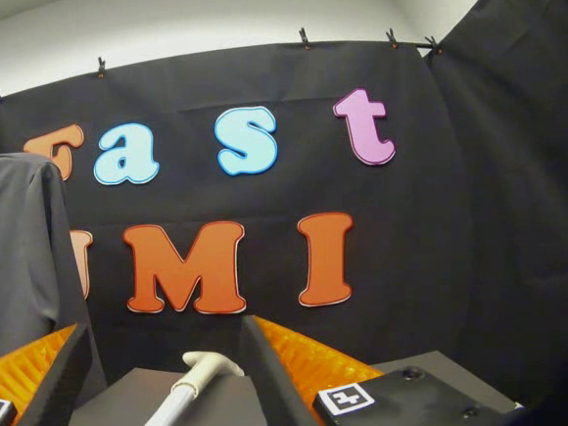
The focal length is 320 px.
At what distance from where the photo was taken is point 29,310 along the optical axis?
10.37 inches

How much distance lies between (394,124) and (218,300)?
88.5 cm

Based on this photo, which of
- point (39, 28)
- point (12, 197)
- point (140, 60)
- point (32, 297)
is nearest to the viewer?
point (32, 297)

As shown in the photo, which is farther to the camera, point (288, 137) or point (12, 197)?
point (288, 137)

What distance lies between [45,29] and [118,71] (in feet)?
4.041

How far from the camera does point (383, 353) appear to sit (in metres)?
0.966

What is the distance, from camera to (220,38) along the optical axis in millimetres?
1520

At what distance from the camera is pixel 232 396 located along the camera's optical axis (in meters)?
0.429

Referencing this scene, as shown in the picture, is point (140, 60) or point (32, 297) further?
point (140, 60)

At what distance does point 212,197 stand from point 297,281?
0.400 meters

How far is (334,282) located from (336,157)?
0.445 m

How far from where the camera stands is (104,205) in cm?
94.7

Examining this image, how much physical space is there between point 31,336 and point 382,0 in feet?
8.626

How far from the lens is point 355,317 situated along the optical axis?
97.7cm

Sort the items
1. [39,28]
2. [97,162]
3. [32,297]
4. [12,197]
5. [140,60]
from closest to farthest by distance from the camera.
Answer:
1. [32,297]
2. [12,197]
3. [97,162]
4. [140,60]
5. [39,28]

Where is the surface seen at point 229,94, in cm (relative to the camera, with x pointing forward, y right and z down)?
(103.4, -16.5, -46.8)

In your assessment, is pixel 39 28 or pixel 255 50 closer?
pixel 255 50

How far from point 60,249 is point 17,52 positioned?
2177 millimetres

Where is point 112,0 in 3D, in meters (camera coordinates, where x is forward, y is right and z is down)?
(1.484, -0.988, -1.673)

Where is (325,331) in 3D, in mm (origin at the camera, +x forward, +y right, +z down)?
(965, 160, 421)

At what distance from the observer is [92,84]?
1.027 meters

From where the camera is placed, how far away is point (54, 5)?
1.425 meters

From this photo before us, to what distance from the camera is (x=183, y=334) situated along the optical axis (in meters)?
0.919
